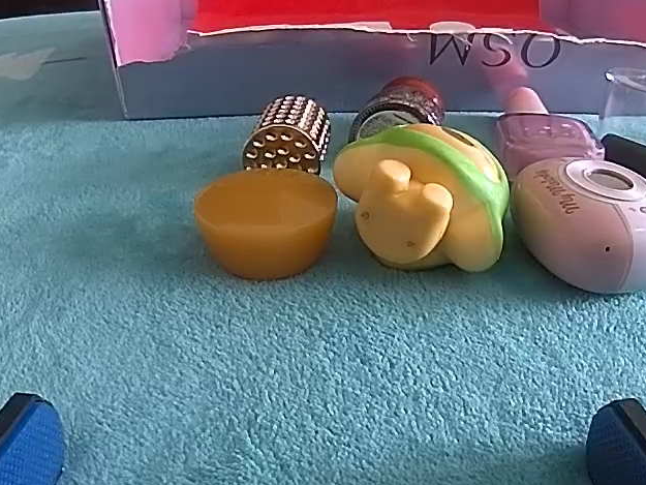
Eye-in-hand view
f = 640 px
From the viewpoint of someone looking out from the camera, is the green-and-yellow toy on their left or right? right
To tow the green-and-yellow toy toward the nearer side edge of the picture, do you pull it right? yes
